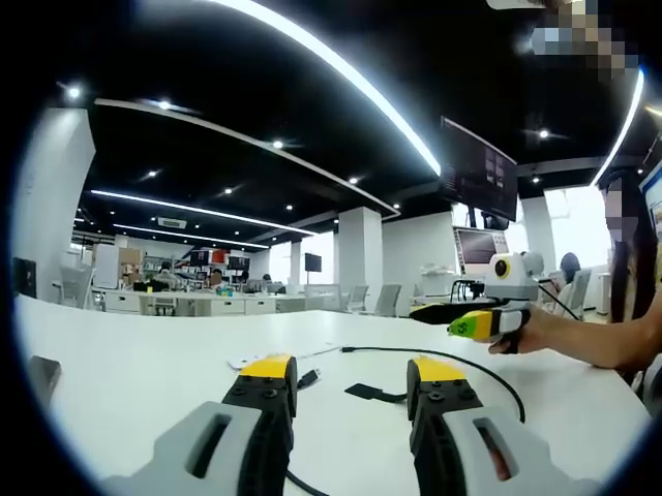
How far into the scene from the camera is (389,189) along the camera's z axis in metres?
4.036

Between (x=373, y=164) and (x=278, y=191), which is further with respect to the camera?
(x=278, y=191)

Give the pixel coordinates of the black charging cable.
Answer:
(488, 373)

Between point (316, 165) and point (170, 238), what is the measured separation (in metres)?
5.192

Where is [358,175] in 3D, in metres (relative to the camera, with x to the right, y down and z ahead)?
(0.171, -1.368, 3.572)

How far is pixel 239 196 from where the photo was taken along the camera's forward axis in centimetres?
399.0

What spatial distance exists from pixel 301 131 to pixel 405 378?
2912 millimetres

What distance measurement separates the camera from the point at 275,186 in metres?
3.793

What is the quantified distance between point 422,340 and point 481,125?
293.0 cm

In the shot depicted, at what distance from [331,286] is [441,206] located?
11.373 ft

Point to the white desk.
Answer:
(134,372)

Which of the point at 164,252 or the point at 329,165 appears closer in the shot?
the point at 329,165

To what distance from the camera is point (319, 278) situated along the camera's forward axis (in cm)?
583.2

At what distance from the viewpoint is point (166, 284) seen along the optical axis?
1.945 meters

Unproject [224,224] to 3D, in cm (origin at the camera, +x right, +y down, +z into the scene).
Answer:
(-340.7, -83.5, 530.9)

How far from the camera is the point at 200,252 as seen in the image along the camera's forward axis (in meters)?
3.860

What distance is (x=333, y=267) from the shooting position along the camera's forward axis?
18.728 feet

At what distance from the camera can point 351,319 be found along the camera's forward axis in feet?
3.000

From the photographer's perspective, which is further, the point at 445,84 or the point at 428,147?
the point at 428,147
